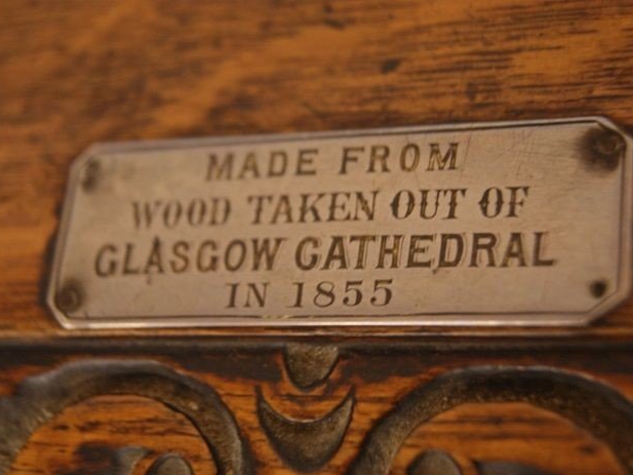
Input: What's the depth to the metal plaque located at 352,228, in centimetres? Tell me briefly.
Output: Somewhere near 19.9 cm.
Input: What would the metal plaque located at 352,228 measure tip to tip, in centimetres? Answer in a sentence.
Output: It comes to about 7.8 cm.
